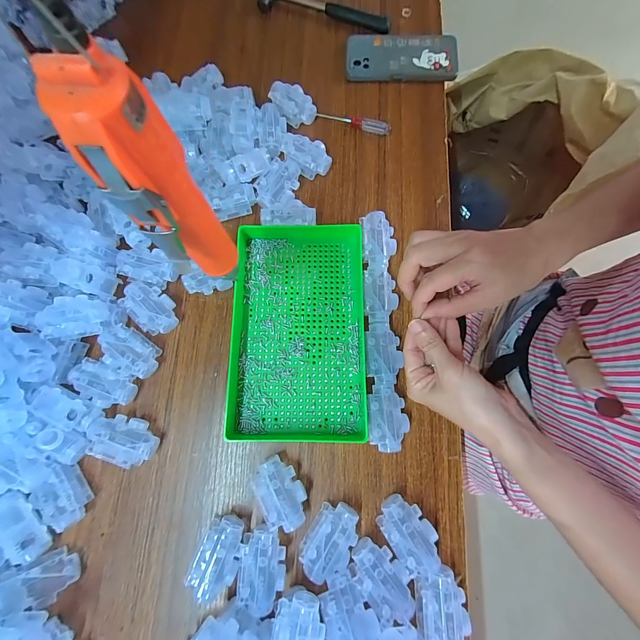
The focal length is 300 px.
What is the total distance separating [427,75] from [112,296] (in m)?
0.526

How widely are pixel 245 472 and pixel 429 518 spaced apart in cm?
20.4

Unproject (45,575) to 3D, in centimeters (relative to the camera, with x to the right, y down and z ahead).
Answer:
(-27.3, 25.4, 29.6)

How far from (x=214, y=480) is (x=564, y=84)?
77.5cm

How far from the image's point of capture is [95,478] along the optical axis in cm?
33.3

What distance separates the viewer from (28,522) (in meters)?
0.296

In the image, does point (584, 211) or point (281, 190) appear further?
point (281, 190)

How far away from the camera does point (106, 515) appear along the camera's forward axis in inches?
12.69

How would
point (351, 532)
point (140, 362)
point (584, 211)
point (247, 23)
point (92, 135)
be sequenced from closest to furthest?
1. point (92, 135)
2. point (584, 211)
3. point (351, 532)
4. point (140, 362)
5. point (247, 23)

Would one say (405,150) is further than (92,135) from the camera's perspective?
Yes

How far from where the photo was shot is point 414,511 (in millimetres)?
306

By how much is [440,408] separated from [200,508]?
10.83 inches

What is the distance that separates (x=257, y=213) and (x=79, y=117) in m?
0.301

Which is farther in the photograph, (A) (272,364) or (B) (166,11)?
(B) (166,11)

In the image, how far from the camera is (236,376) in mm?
341

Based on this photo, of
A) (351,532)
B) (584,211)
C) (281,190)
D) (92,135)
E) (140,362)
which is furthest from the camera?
(281,190)

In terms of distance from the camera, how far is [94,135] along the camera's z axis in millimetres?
113

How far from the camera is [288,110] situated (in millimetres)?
412

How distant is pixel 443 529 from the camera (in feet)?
1.034

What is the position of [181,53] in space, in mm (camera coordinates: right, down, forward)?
(-232, -448, 499)

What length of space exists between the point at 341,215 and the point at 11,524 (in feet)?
1.596

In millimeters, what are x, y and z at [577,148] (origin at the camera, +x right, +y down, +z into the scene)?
(440, -292, 508)

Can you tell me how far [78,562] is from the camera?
1.009ft
